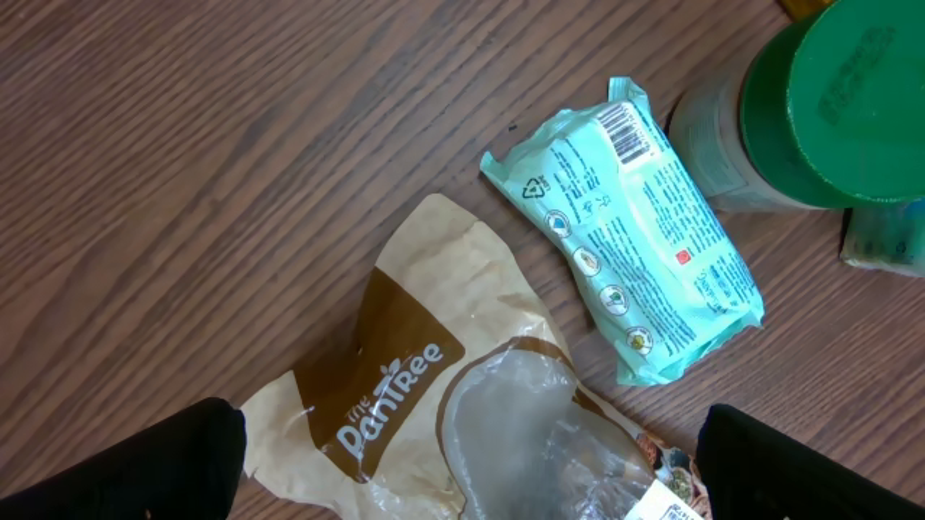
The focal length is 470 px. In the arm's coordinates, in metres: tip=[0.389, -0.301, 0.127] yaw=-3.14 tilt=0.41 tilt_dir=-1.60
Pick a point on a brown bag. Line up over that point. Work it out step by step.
Brown bag: pixel (412, 354)
Going straight down, the gripper lands at: (458, 332)
Offset right in the image ≈ -0.018 m
Offset up in the image ≈ -0.008 m
Image right, in the arm's axes = (cos(yaw), sin(yaw)) = (cos(-3.14), sin(-3.14)) = (-1.000, -0.002)
Image up, in the arm's axes = (-sin(yaw), cos(yaw)) = (0.002, -1.000)
Move = offset right × image right + offset up × image up = -0.018 × (-1.000, -0.002) + (-0.008) × (0.002, -1.000) = (0.018, 0.008) m
New position = tip + move = (0.389, -0.301) + (0.018, 0.008) = (0.407, -0.293) m
Length of the move = √(0.018² + 0.008²) = 0.01970 m
Already lined up (within 0.02 m)? 0.01970 < 0.02, so yes
